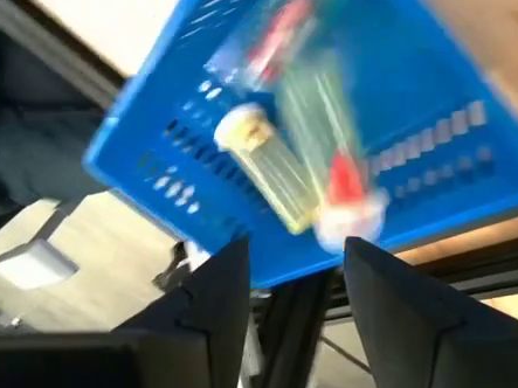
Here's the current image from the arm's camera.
### what in-plane offset gets the end effector aligned with the small blue basket located at (455, 110) in the wrist cam view
A) left: 67mm; up: 31mm
B) right: 67mm; down: 31mm
C) left: 67mm; down: 31mm
D) right: 67mm; up: 31mm
D)

### What is the remaining forward travel for the fingers to reach the small blue basket located at (455, 110)?
A) 34mm
B) 62mm
B)

